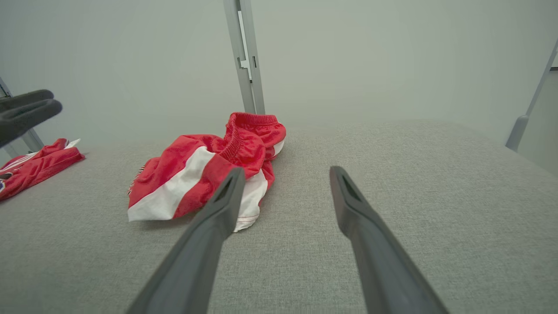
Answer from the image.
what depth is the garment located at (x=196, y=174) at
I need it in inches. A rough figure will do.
around 10 in
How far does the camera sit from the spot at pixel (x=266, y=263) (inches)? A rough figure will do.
around 8 in
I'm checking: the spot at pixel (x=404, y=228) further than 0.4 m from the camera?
no
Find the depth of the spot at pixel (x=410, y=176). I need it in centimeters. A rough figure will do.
around 30 cm
